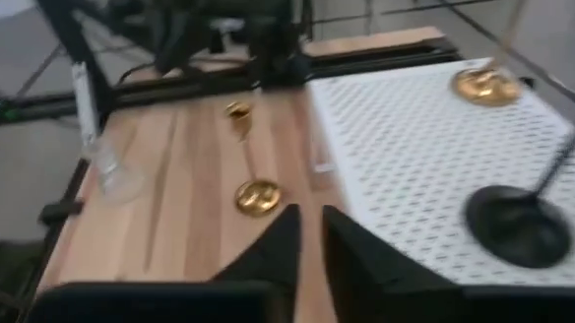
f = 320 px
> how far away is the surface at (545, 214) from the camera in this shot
0.223 meters
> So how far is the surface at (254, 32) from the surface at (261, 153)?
0.228 meters
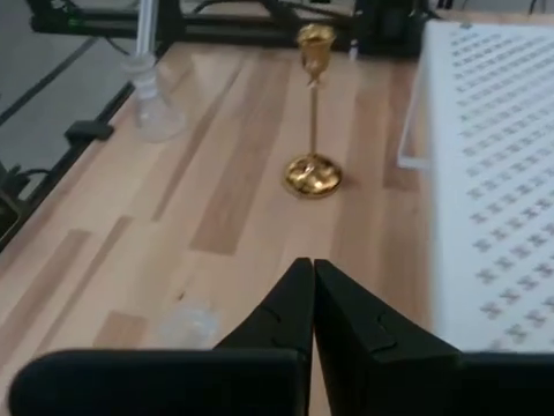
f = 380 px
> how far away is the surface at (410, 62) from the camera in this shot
0.570 meters
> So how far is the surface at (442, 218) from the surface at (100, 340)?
0.277 meters
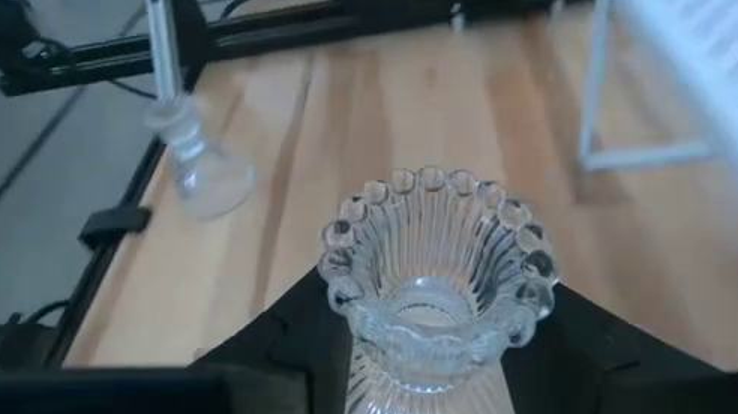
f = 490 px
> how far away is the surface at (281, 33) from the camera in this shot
0.576 meters
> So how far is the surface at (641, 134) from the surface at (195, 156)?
0.356 meters
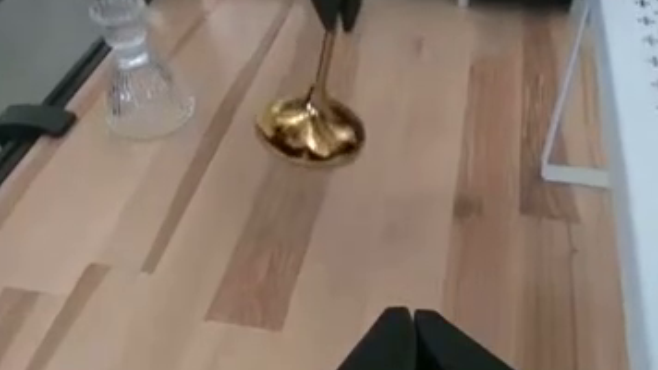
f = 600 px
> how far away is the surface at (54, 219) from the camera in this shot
0.412 meters
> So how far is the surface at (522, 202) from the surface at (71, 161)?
0.326 meters
